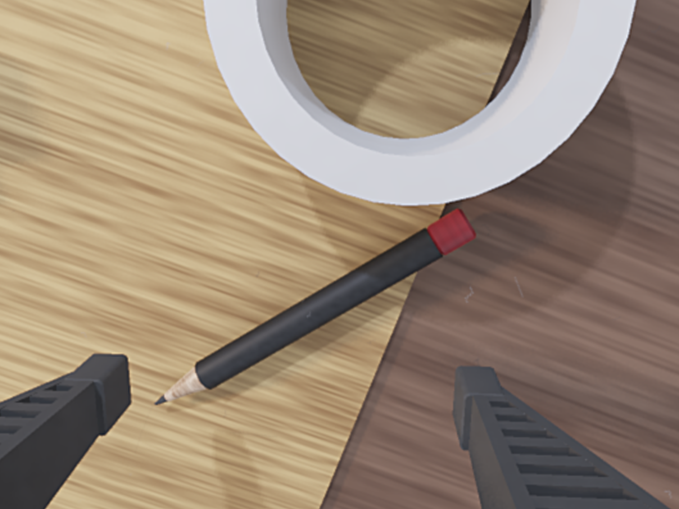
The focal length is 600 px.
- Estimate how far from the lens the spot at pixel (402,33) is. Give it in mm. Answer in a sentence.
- Relative to the camera, the spot at pixel (402,33) sits at a depth of 186 millimeters.
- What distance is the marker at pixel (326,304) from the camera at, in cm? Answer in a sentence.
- The estimated depth of the marker at pixel (326,304) from the camera is 20.1 centimeters.
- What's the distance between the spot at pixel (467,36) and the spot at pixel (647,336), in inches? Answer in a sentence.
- Taking depth into account, the spot at pixel (467,36) and the spot at pixel (647,336) are 4.8 inches apart.
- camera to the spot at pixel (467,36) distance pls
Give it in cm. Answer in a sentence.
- The range from the camera to the spot at pixel (467,36) is 18.5 centimeters.
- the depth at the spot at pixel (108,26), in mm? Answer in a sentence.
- The distance from the camera to the spot at pixel (108,26) is 192 millimeters.
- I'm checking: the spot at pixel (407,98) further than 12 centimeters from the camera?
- yes
